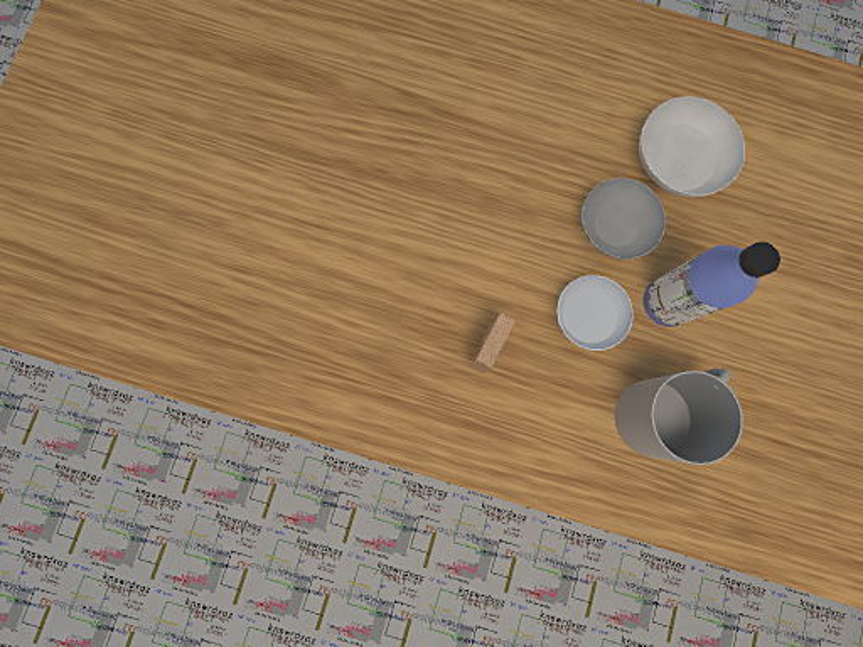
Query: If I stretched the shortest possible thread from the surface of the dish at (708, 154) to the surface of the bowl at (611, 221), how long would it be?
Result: Around 13 millimetres
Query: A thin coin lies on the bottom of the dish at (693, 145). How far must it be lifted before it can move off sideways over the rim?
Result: Around 31 millimetres
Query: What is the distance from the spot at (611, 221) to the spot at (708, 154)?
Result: Around 160 millimetres
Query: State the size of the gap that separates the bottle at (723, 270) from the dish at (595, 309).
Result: Around 25 millimetres
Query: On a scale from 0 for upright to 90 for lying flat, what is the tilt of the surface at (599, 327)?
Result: Around 90°
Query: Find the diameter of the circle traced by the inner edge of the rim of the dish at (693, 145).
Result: Around 126 millimetres
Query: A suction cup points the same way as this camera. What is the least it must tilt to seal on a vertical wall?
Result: Around 80°
